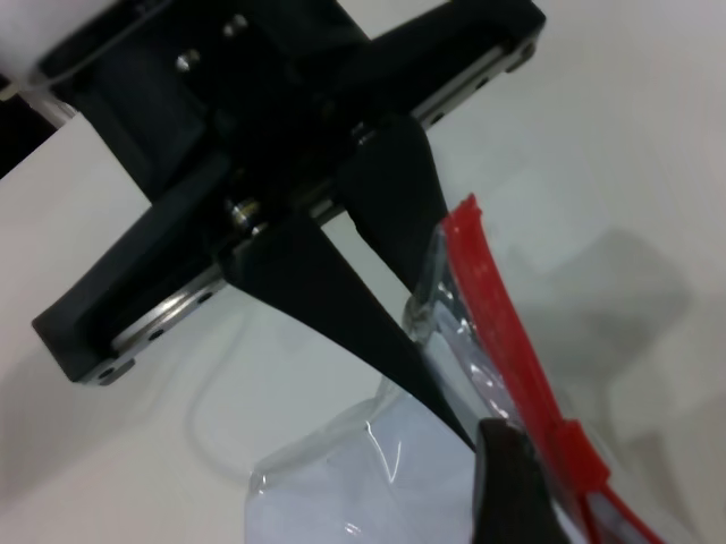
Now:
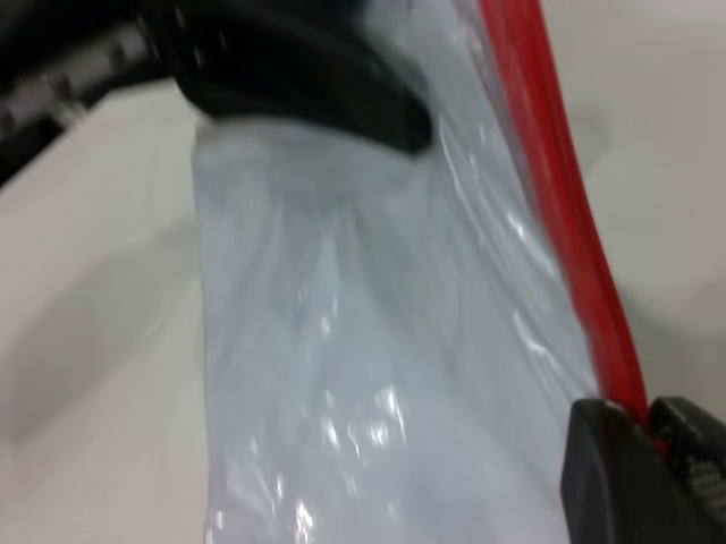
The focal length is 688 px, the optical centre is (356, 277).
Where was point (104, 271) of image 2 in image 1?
hidden
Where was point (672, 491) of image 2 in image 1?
on the gripper
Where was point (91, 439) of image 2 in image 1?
[111, 486]
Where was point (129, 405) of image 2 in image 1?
[152, 453]
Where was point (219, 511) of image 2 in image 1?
out of view
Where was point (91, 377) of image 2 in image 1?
[112, 423]
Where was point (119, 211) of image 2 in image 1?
hidden
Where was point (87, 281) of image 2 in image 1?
hidden
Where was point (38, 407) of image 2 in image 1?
[56, 450]
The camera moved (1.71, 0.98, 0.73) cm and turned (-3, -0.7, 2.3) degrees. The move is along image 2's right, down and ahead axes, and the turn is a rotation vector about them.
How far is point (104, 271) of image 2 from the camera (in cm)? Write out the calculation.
Match in image 1: hidden, so can't triangulate
Depth ≈ 39.7 cm
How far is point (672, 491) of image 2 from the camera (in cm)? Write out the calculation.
Match in image 1: it moves with the camera, so can't triangulate
Depth ≈ 9.1 cm
